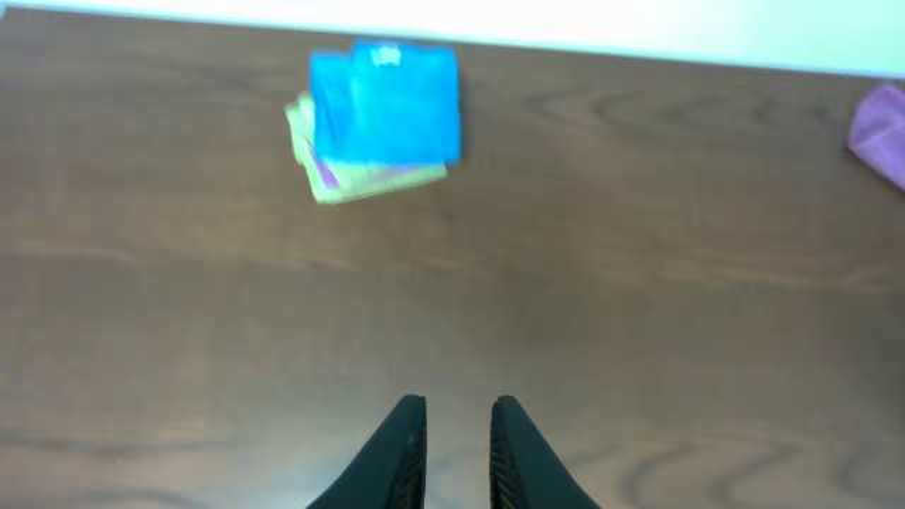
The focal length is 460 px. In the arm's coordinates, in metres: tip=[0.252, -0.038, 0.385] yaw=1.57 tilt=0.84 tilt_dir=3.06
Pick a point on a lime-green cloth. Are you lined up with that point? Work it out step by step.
Lime-green cloth: at (344, 183)
Where the gripper would land if lowered vertically: (416, 434)
Gap right in the image ≈ -0.090 m
Gap up in the image ≈ 0.253 m
Image right, in the arm's axes = (cos(yaw), sin(yaw)) = (cos(1.57), sin(1.57)) = (0.001, 1.000)
Image up, in the arm's axes = (-sin(yaw), cos(yaw)) = (-1.000, 0.001)
Move = gap right * image right + gap up * image up = -0.090 * (0.001, 1.000) + 0.253 * (-1.000, 0.001) = (-0.253, -0.090) m
Goal = tip + move = (0.252, -0.038) + (-0.253, -0.090) = (-0.001, -0.128) m
Distance to move = sqrt((-0.253)^2 + (-0.090)^2) = 0.269 m
Lined up (within 0.02 m)? 0.269 >= 0.02, so no
